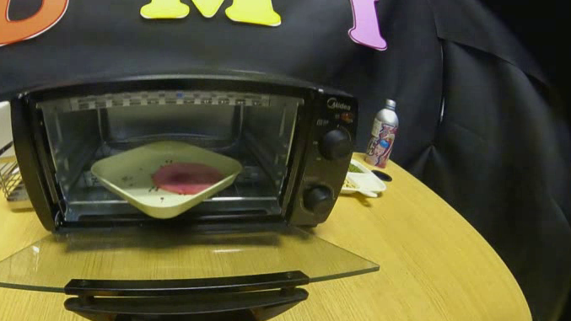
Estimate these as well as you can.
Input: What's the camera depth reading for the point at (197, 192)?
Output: 9.5 inches
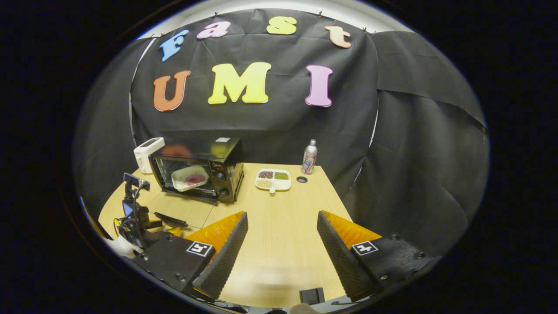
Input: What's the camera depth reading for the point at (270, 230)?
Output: 14.5 inches
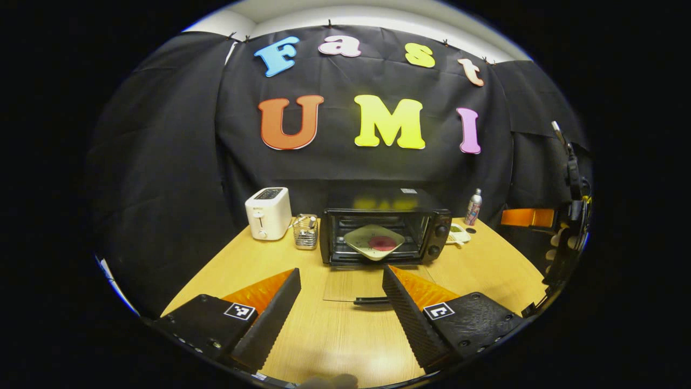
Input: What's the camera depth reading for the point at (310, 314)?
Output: 11.0 inches
